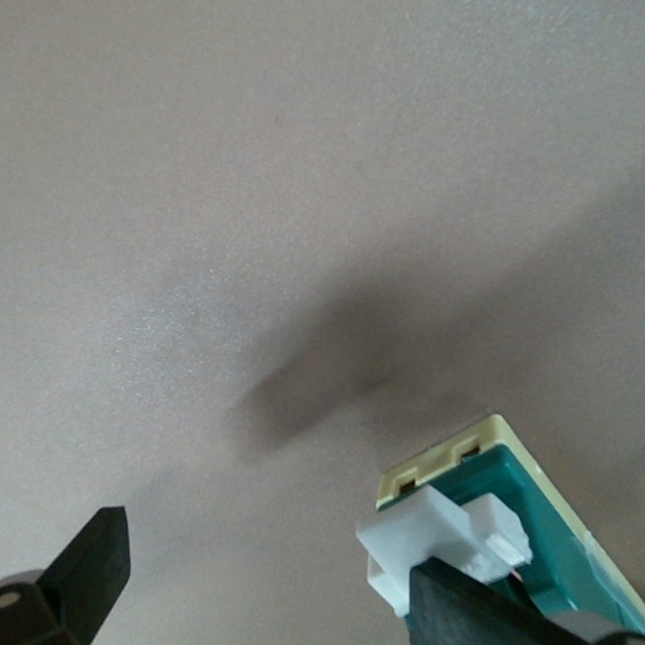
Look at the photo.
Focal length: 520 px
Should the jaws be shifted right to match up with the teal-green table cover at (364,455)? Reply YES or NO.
can't see any teal-green table cover
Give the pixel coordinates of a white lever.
(441,538)
